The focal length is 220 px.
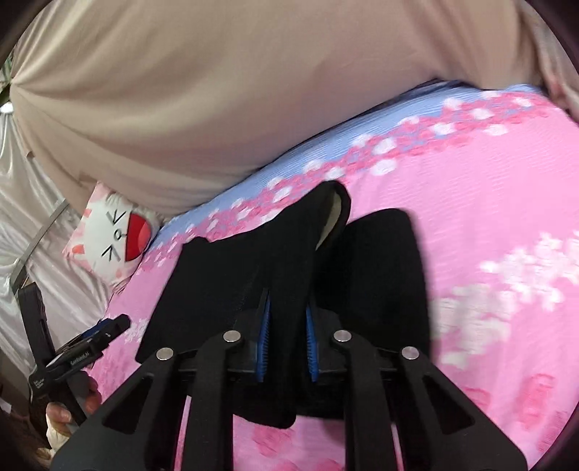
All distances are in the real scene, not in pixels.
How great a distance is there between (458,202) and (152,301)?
0.56 m

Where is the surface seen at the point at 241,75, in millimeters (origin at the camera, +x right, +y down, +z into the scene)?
(-75, -261, 289)

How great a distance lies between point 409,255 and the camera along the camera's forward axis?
6.54 inches

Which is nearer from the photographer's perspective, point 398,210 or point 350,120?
point 398,210

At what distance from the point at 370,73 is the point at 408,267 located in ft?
1.05

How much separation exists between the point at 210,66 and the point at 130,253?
0.71 meters

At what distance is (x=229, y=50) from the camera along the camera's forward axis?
9.91 inches

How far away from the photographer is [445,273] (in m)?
0.14

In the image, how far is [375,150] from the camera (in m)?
0.31

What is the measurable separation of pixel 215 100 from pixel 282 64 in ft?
0.43

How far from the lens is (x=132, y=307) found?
0.48m

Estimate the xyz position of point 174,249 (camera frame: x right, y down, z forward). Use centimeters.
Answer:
(-31.1, 3.3, 56.2)

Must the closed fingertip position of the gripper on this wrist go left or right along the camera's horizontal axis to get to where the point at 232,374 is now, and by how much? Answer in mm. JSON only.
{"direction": "left", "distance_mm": 20}

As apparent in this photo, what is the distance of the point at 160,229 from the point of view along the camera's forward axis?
2.629 feet

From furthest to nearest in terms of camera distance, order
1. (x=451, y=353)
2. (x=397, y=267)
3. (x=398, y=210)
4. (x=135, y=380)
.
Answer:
(x=398, y=210) > (x=397, y=267) > (x=451, y=353) > (x=135, y=380)

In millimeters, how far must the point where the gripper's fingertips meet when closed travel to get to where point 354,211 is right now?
160

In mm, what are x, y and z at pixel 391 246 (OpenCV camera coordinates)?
(89, 8, 180)

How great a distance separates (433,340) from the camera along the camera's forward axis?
0.12m

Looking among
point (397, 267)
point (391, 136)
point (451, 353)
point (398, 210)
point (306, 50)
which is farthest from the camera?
point (391, 136)

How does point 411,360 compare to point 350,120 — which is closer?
point 411,360

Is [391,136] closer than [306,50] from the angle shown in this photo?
No

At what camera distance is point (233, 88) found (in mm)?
309

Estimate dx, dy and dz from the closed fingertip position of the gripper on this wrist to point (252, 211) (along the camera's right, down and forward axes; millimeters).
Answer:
(-68, -84, 286)

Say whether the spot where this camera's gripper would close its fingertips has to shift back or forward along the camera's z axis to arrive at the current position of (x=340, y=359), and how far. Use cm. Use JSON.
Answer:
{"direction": "back", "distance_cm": 6.1}

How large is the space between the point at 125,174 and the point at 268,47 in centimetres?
56.2

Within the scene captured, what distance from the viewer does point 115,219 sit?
2.155 feet

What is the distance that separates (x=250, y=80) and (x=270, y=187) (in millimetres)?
214
